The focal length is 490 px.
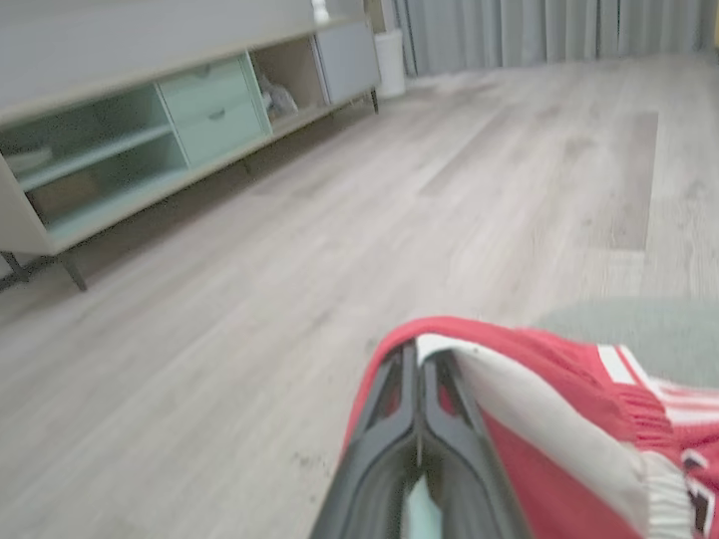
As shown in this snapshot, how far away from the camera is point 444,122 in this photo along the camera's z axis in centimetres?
245.9

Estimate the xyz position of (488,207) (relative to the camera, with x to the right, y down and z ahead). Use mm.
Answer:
(392, -188, 1469)

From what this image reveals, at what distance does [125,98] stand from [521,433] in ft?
6.51

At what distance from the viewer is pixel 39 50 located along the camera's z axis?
5.787ft

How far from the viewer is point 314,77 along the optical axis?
247.5cm

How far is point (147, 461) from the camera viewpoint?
869 millimetres

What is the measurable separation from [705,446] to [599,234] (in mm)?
1118

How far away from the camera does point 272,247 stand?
1558 mm

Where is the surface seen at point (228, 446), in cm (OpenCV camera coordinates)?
(-22.7, 31.0, 85.2)

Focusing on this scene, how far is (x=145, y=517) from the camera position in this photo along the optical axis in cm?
75.9

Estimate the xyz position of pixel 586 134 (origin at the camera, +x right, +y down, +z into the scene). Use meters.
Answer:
(0.902, -0.542, 1.892)

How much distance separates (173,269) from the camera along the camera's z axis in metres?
1.58

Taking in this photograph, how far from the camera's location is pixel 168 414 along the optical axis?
38.17 inches

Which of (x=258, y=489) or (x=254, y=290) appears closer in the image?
(x=258, y=489)

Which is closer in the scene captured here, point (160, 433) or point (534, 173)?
point (160, 433)

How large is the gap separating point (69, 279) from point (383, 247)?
1.06m

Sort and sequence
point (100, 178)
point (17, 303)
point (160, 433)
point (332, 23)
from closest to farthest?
point (160, 433) < point (17, 303) < point (100, 178) < point (332, 23)

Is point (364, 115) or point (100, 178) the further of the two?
point (364, 115)

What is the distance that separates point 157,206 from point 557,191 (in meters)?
1.62

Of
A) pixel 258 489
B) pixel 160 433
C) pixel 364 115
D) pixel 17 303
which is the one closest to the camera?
pixel 258 489

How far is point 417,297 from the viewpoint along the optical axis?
1.13 metres

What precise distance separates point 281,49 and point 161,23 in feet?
1.82

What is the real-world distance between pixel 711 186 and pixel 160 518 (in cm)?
153.2
